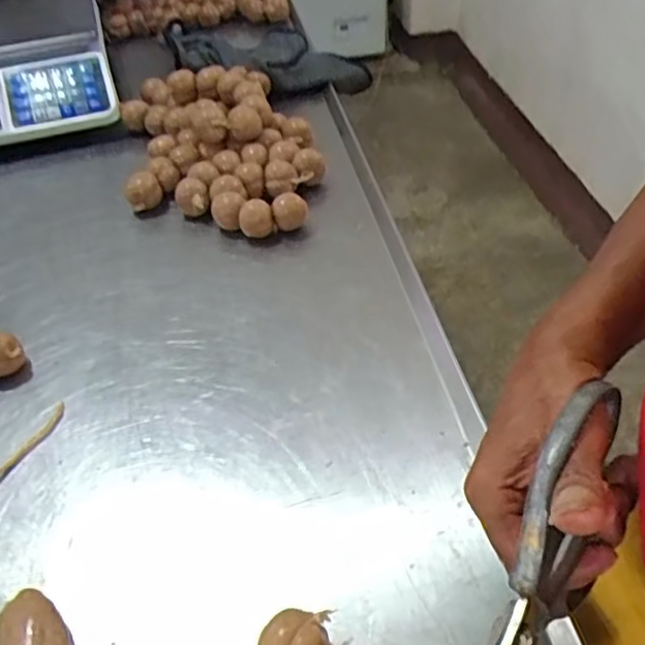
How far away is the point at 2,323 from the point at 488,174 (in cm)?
181.5

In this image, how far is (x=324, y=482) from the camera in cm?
43.9

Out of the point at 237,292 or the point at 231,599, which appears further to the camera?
the point at 237,292

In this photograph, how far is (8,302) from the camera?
1.882ft

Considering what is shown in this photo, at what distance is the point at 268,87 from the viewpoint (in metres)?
0.809

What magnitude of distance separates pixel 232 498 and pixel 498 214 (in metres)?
1.694

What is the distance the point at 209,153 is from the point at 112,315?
22.9 cm

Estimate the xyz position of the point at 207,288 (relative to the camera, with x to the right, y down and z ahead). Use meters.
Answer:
(-0.105, -0.030, 0.577)

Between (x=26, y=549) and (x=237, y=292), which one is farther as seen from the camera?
(x=237, y=292)

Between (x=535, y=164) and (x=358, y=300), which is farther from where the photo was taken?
(x=535, y=164)

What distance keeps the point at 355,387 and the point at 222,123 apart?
0.339 meters

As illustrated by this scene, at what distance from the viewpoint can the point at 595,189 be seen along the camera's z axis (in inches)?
71.97

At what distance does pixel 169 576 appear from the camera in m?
0.399

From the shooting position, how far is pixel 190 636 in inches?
14.72

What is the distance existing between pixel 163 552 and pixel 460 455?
0.693ft

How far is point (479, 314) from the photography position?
1.636 metres

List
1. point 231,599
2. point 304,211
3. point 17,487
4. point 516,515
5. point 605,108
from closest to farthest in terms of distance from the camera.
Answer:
point 516,515 → point 231,599 → point 17,487 → point 304,211 → point 605,108

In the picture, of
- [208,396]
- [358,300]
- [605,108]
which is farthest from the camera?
[605,108]

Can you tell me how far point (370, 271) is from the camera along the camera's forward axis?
58.0 cm

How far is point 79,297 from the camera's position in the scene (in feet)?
1.886

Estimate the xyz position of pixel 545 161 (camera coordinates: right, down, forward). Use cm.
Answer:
(70.7, -51.0, 201.6)

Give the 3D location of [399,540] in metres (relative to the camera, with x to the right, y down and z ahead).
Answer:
(0.050, 0.140, 0.410)

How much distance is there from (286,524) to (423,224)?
1559 mm
